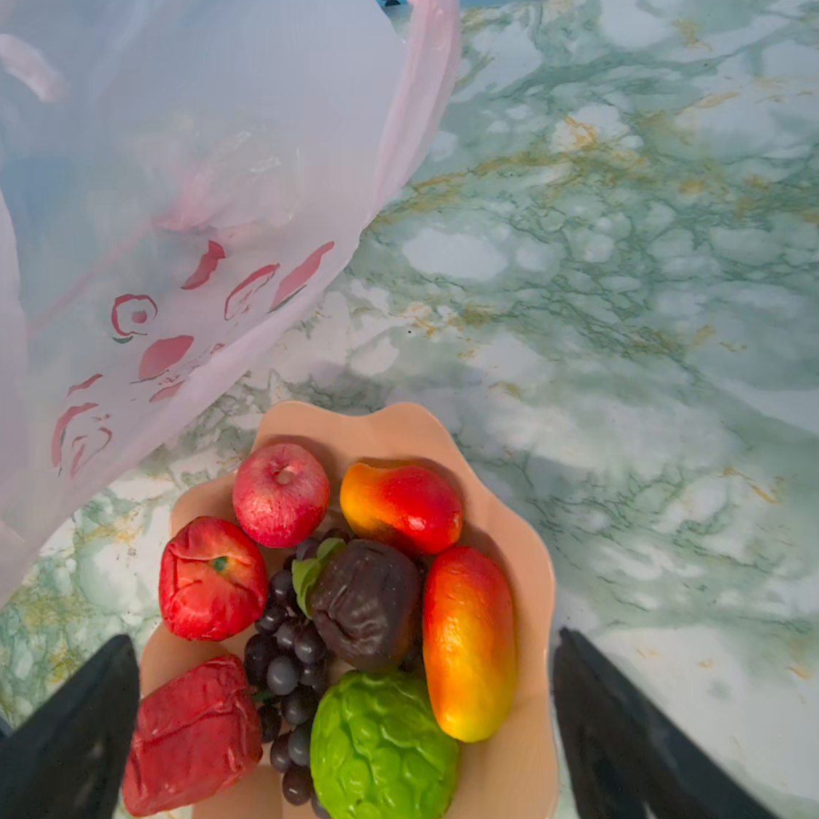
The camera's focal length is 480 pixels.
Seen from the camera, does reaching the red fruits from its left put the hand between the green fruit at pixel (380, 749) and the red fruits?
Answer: no
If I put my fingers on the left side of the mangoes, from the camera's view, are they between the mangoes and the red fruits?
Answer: yes
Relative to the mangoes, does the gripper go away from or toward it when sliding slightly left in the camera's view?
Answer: away from
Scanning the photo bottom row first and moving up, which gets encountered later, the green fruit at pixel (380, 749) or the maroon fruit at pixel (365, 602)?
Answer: the maroon fruit
